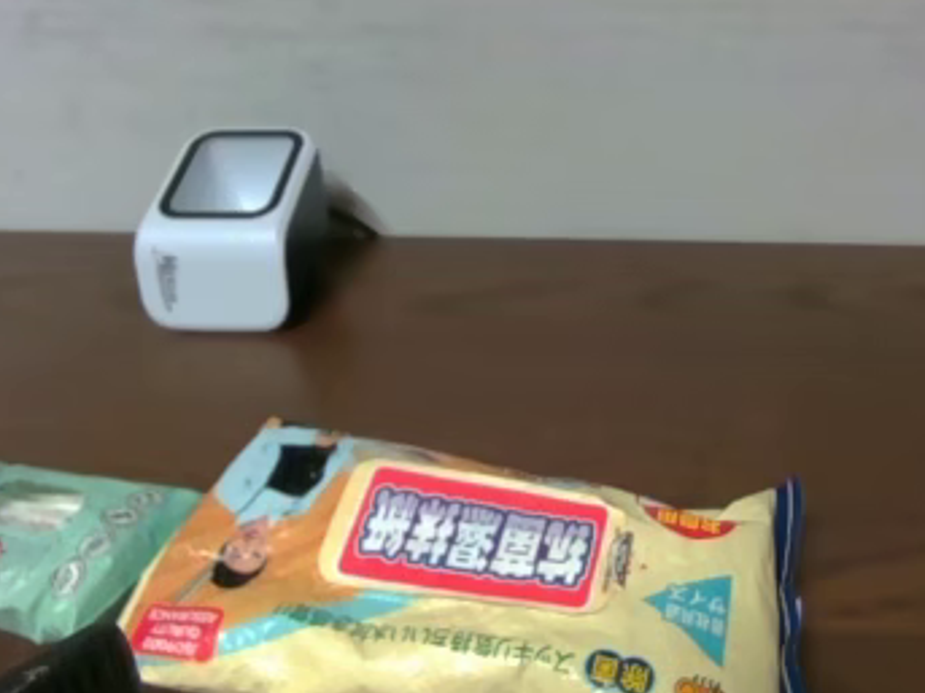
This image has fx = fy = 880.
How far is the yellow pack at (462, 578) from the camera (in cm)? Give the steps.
Real size ≈ 19.9 cm
Opposite edges: (196, 511), (797, 664)
Size in the image = sqrt((797 - 196)^2 + (664 - 511)^2) = 620 px
Distance from the camera = focal length * real size / size in the image = 880 * 19.9 / 620 = 28.2 cm
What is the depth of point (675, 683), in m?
0.240
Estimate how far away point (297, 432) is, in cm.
31.9
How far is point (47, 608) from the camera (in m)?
0.290
